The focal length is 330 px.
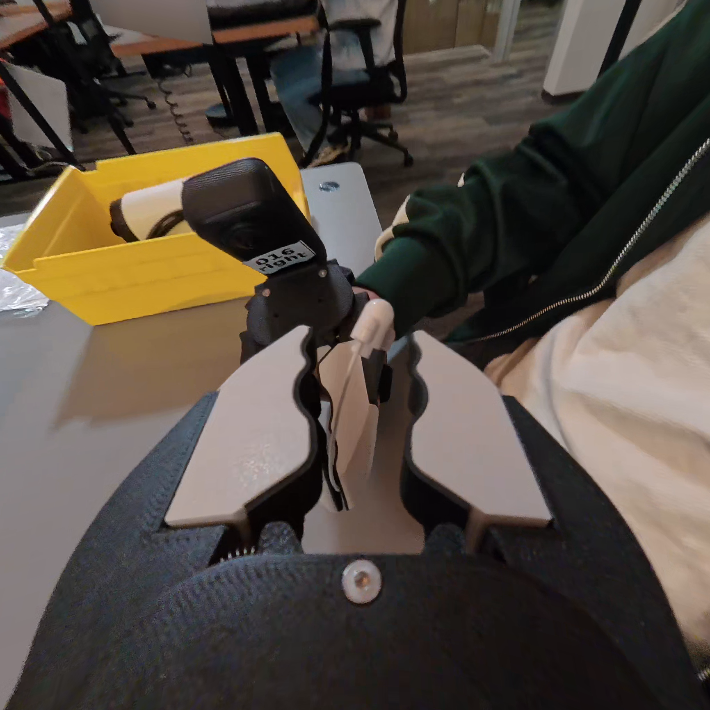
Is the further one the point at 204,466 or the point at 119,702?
the point at 204,466

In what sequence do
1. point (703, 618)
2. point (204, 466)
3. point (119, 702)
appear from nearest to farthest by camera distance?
point (119, 702)
point (204, 466)
point (703, 618)

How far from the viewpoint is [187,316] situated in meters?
0.409

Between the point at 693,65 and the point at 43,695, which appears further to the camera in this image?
the point at 693,65

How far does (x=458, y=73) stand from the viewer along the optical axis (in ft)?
9.846

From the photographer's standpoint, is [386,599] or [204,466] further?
[204,466]

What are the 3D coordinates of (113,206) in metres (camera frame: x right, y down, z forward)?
(-0.310, -0.190, 0.442)

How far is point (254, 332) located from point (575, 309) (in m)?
0.291

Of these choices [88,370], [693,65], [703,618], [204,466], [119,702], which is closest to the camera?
[119,702]

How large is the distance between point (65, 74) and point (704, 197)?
4.402m

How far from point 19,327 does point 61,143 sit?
36.55 inches

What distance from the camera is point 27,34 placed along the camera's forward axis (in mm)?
2252

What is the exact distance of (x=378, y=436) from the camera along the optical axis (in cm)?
29.1

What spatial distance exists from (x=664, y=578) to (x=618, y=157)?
12.19 inches

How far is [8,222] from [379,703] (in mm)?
856

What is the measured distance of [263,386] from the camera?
0.316ft

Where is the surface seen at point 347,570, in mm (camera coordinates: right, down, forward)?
(-1, 34, 51)

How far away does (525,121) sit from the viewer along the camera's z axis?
2275mm

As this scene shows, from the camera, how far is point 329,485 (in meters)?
0.175

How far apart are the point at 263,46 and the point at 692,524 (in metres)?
1.820

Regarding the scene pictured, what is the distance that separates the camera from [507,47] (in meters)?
3.013

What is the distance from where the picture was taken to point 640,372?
0.229 meters

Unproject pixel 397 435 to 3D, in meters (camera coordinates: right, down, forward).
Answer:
(0.038, 0.072, 0.289)
